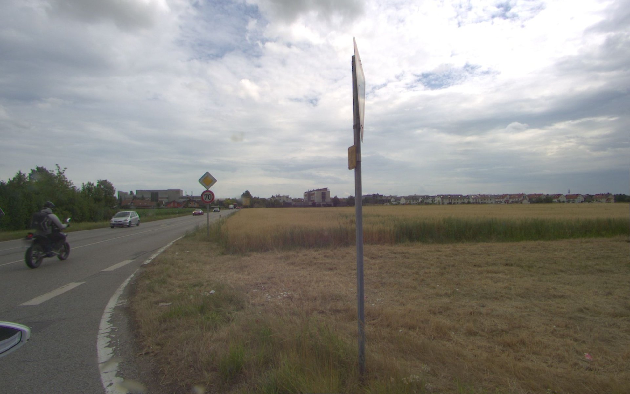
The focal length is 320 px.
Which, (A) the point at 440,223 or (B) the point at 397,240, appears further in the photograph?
(A) the point at 440,223

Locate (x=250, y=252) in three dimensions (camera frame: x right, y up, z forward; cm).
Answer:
(-222, -163, 1098)

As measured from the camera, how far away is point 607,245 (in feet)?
40.4

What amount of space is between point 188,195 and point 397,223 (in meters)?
9.38

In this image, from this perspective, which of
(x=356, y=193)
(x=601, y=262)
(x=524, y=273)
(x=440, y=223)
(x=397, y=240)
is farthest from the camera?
(x=440, y=223)

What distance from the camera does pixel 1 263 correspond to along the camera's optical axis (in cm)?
962

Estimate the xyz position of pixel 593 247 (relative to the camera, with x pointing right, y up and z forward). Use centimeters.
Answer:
(1030, -157, 1194)

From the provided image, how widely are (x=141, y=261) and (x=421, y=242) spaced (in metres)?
10.1

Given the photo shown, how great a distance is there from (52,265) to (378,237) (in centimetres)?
1064

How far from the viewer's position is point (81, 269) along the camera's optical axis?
26.3 feet

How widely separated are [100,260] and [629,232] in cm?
2351

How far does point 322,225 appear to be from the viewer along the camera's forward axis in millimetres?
15037

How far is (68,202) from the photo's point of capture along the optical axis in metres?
42.1

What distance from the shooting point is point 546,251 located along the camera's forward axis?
10783 millimetres

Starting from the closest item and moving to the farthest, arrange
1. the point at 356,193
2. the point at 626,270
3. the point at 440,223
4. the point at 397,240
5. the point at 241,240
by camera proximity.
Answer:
1. the point at 356,193
2. the point at 626,270
3. the point at 241,240
4. the point at 397,240
5. the point at 440,223

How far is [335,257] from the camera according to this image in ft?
32.1

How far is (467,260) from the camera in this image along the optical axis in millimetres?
9305

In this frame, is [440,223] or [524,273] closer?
[524,273]

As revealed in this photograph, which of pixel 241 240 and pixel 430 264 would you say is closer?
pixel 430 264

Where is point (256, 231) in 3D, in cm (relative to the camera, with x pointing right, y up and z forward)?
(-241, -110, 1312)

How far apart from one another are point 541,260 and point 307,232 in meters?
7.51

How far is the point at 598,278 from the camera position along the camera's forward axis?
7.39 meters

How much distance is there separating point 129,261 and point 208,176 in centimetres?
653
